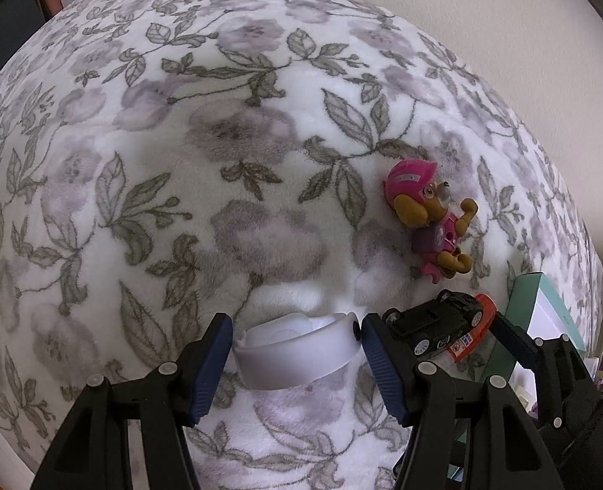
- For my depth test, please say which of the point at (172, 253) and the point at (326, 133) is the farther object.
- the point at (326, 133)
- How far apart are the point at (498, 328) and the point at (404, 199) in real space, point to point? No need to be exact. Don't use digits.
- twelve centimetres
- Which sits in front relative to the camera, the point at (265, 154) or the point at (161, 332)?
- the point at (161, 332)
- I'd like the distance from the camera to the point at (498, 328). No need to be exact. Don't use digits.
- fourteen centimetres
